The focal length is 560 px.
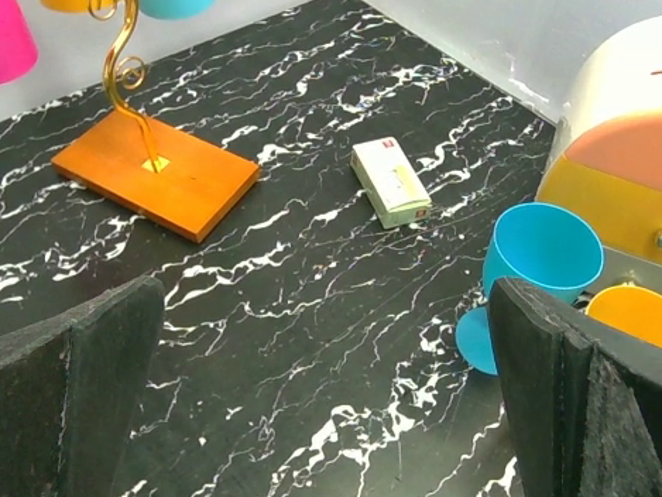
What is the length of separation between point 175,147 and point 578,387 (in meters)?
0.633

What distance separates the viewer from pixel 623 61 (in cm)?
47.7

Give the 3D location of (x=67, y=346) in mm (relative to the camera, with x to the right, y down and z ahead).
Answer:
(-46, 17, 98)

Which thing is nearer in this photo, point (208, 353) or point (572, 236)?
point (572, 236)

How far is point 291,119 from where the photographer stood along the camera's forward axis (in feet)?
2.429

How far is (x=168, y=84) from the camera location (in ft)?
2.537

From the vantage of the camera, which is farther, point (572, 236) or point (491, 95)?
point (491, 95)

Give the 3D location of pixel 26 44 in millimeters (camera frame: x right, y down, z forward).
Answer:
(-264, -177, 481)

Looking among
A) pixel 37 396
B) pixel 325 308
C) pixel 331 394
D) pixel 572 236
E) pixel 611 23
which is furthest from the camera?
pixel 611 23

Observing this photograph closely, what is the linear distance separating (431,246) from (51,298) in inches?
15.67

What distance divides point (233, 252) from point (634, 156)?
0.397m

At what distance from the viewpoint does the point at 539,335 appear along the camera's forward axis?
11.2 centimetres

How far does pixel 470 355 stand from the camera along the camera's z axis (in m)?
0.538

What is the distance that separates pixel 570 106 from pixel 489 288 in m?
0.214

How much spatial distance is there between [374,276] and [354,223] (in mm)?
74

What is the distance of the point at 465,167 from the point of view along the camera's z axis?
697 mm

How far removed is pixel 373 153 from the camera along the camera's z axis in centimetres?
65.6

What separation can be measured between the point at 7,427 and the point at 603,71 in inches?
21.45

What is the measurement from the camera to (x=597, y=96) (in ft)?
1.535

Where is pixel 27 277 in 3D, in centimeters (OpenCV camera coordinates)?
(-31.0, 2.9, 57.9)

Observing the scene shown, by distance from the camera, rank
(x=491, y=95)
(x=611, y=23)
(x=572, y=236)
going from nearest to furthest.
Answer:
(x=572, y=236)
(x=611, y=23)
(x=491, y=95)

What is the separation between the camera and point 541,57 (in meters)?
0.754

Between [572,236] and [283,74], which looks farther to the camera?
[283,74]
